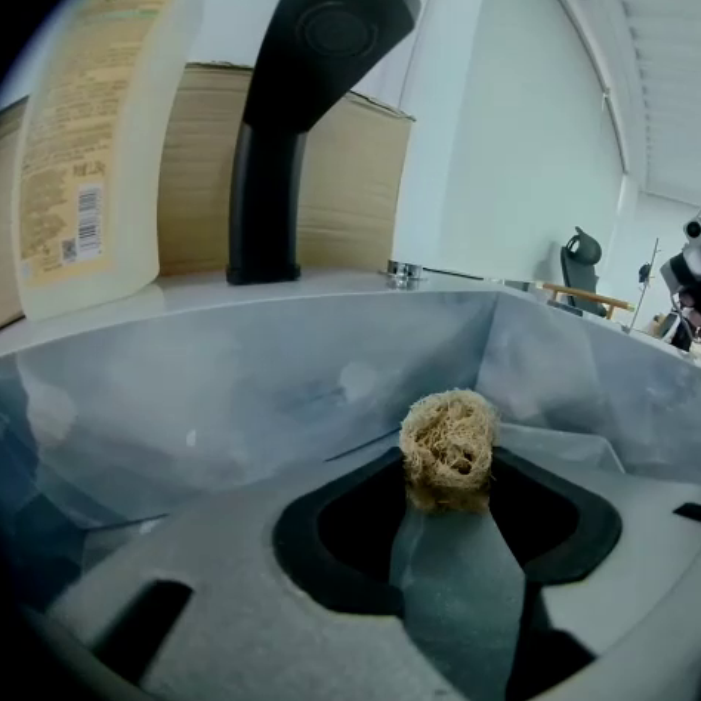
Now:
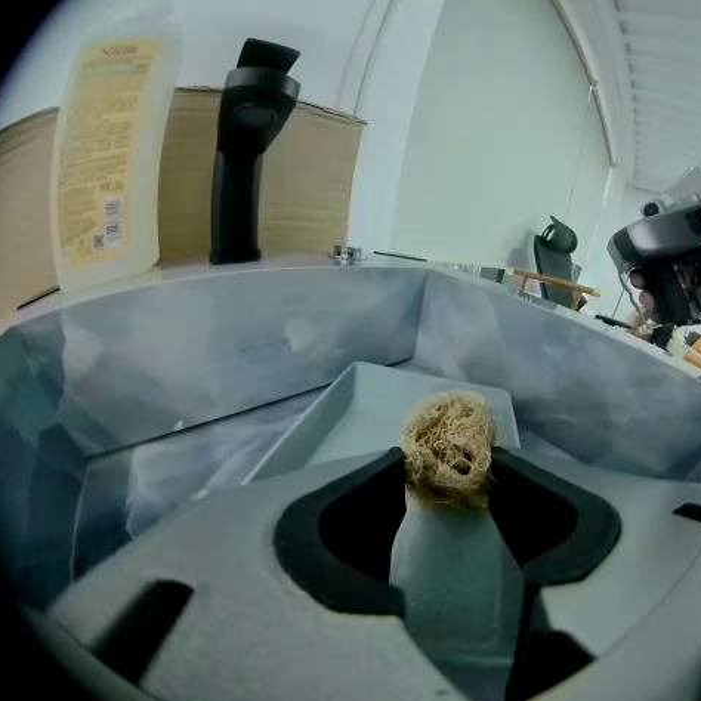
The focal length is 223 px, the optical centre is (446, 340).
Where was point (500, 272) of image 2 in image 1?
[526, 286]
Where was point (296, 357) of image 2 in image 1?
[352, 408]
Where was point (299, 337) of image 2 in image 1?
[358, 386]
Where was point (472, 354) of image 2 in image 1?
[556, 393]
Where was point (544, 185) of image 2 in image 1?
[567, 196]
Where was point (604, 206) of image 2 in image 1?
[618, 214]
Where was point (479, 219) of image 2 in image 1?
[508, 232]
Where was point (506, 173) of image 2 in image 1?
[533, 184]
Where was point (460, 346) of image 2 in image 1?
[540, 384]
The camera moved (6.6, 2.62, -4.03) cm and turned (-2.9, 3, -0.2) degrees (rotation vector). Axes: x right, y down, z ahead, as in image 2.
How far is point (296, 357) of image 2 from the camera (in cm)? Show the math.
In image 1: (352, 408)
Lens distortion: too large to triangulate
Depth by eye ≈ 19.1 cm
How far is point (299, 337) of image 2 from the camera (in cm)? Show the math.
In image 1: (358, 386)
Lens distortion: too large to triangulate
Depth by eye ≈ 18.7 cm
